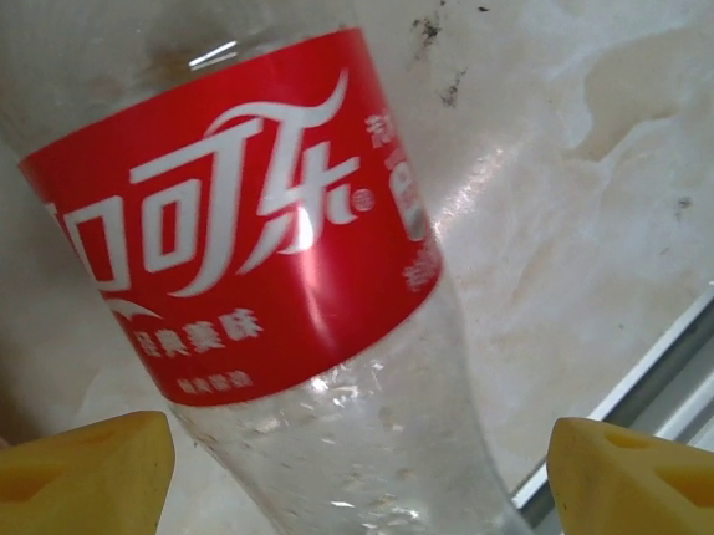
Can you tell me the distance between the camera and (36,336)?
124 millimetres

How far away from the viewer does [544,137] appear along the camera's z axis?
0.137 meters

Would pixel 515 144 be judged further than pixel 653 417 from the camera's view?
No

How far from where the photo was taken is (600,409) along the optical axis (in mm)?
170

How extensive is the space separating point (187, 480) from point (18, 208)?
0.088 m

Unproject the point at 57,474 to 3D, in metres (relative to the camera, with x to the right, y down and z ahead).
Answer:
(-0.043, 0.029, 0.069)

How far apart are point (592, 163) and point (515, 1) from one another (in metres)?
0.051

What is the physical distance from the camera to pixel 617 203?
14.8cm

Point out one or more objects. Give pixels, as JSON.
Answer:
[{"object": "red-label bottle", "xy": [234, 269]}]

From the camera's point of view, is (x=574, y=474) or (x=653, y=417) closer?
(x=574, y=474)

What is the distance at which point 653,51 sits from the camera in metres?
0.137

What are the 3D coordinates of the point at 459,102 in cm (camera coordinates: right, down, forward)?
(2.7, -4.4, 12.9)

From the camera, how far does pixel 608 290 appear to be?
0.156m

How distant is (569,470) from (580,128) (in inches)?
3.75

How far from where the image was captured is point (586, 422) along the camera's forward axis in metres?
0.086

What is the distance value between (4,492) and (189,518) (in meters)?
0.089

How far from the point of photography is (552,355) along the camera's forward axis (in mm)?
159

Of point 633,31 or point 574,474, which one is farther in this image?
point 633,31
